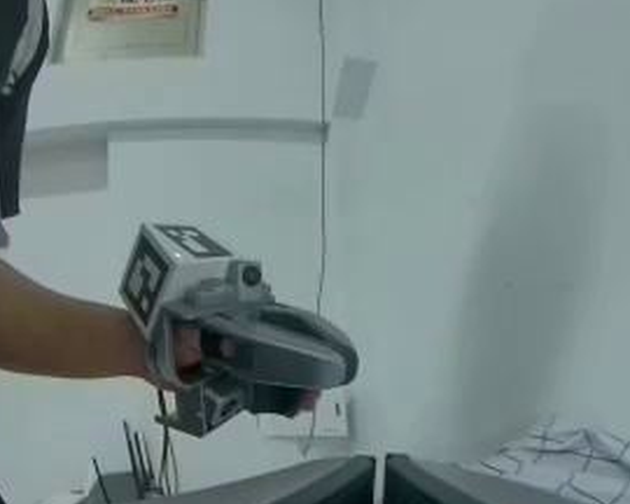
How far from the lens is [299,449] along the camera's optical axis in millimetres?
1145

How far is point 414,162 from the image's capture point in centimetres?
81.8

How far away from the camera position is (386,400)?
3.115 ft

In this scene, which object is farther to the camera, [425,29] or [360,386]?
[360,386]

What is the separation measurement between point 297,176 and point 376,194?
0.961ft

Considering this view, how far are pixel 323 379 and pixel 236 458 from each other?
3.718 ft

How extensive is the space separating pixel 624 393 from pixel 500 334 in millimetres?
244

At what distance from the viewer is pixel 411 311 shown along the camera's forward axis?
827 millimetres

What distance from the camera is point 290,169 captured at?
3.752 ft

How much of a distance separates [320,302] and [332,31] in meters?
0.886

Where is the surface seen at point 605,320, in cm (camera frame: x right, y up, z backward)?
(38.7, -8.7, -36.8)

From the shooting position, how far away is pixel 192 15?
104.7 cm

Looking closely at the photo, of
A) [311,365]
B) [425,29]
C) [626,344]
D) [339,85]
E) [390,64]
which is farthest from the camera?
[339,85]

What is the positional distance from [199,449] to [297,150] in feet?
3.400

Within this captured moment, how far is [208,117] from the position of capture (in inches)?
40.66

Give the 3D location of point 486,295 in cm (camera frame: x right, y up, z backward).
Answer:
(31.4, -7.7, -59.5)

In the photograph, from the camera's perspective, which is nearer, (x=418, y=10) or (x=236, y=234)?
(x=418, y=10)

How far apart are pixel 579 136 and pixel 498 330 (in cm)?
35.4

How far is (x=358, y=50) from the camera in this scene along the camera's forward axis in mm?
1055

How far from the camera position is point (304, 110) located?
3.594 feet

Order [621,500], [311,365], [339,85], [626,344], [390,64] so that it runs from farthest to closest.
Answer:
[339,85] → [390,64] → [626,344] → [621,500] → [311,365]

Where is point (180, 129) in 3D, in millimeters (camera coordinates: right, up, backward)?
(-409, 368, -1057)
